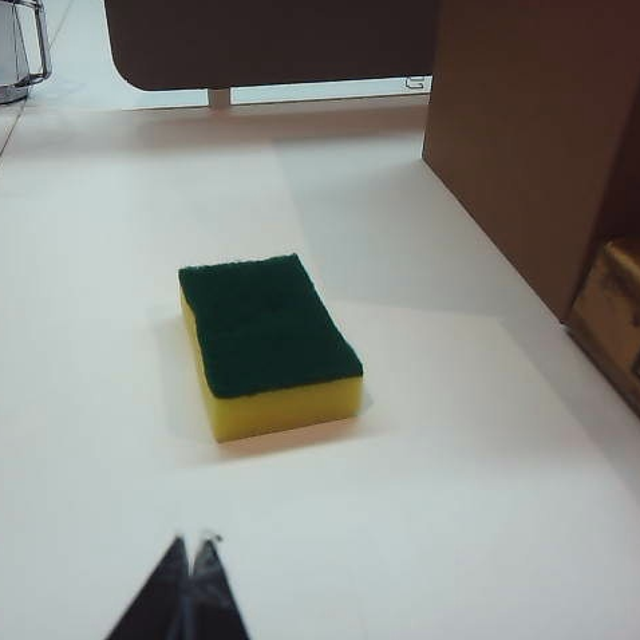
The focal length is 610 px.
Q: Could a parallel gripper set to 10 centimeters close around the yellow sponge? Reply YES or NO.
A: YES
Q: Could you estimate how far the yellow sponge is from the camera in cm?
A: 28.2 centimeters
